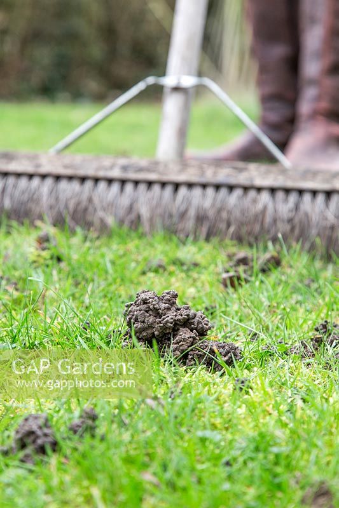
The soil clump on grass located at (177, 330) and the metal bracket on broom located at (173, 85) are 38.0 cm apart.
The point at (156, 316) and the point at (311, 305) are 13.4 cm apart.
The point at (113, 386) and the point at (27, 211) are 33.1 cm apart.
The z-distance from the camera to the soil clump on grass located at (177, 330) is 55.5 cm.
